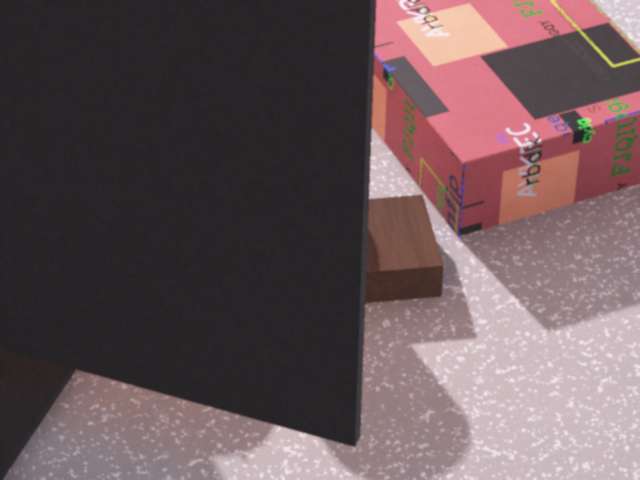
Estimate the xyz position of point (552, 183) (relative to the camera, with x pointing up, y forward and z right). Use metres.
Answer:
(0.035, 1.453, 0.143)

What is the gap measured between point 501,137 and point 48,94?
38.2 centimetres

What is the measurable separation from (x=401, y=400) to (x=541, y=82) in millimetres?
250

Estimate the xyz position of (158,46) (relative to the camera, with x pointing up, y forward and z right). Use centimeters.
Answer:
(8.9, 108.8, -7.4)

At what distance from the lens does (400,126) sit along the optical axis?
4.872ft

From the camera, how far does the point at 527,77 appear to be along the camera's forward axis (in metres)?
1.476

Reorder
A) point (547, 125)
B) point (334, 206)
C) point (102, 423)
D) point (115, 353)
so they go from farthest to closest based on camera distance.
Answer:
point (547, 125), point (102, 423), point (115, 353), point (334, 206)

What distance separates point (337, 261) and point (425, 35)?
16.08 inches

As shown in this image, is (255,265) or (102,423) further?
(102,423)

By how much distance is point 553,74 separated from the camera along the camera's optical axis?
1.479 m

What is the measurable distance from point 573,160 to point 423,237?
0.113 meters

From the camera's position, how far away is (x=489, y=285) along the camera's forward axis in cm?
141.3

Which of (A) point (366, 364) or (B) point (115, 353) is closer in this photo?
(B) point (115, 353)

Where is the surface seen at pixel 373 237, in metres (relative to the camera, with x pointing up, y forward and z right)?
(0.001, 1.408, 0.032)

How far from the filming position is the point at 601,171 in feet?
4.810

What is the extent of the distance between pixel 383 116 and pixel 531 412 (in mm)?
261

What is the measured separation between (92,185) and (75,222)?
0.095 feet

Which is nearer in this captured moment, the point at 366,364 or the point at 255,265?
the point at 255,265

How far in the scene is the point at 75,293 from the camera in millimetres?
1210

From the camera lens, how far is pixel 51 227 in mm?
1187

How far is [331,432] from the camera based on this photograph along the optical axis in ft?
3.952

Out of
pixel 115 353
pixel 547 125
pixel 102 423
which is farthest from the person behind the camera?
pixel 547 125

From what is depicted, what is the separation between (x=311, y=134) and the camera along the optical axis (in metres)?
1.088
